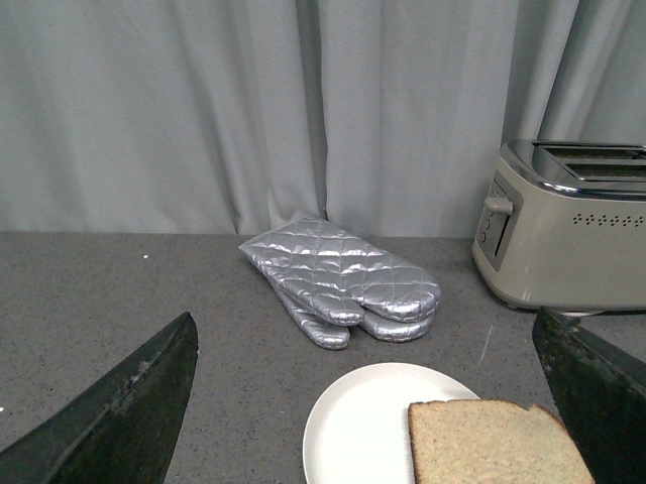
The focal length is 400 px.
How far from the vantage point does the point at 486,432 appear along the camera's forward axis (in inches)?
14.38

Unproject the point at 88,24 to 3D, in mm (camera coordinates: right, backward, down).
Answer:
(-300, -511, -286)

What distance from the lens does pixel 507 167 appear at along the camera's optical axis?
0.49m

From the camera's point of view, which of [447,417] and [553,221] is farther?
[553,221]

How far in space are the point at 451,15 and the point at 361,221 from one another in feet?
1.03

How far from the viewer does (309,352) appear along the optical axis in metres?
0.47

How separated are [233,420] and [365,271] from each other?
249 mm

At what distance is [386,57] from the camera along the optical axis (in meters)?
0.54

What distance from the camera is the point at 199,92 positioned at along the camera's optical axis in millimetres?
564

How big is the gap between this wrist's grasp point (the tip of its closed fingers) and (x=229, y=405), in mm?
346

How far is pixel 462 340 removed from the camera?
1.611 feet

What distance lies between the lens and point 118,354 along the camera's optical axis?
45.3cm

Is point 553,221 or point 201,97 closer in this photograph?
point 553,221

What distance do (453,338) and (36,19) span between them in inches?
26.04

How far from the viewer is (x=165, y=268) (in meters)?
0.60

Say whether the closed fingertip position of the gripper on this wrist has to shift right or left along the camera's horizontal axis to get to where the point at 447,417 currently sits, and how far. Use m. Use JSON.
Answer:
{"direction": "right", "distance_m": 0.108}

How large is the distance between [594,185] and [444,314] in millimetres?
227

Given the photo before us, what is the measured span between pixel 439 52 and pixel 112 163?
0.50m

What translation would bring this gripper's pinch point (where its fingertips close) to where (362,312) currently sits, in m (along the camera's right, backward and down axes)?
(0.035, -0.354, 0.054)

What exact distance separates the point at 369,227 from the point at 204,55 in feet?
1.16

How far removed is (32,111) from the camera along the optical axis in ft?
1.88

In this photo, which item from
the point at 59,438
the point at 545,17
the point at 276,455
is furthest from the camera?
the point at 545,17

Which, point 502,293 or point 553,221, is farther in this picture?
point 502,293

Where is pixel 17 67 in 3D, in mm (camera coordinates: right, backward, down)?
(-412, -540, -245)

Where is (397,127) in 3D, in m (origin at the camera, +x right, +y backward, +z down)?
(0.109, -0.590, -0.176)

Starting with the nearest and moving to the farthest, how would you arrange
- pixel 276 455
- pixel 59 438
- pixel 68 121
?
pixel 59 438 → pixel 276 455 → pixel 68 121

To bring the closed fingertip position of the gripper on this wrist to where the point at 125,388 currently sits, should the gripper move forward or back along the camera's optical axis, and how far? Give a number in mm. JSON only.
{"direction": "back", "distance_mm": 31}
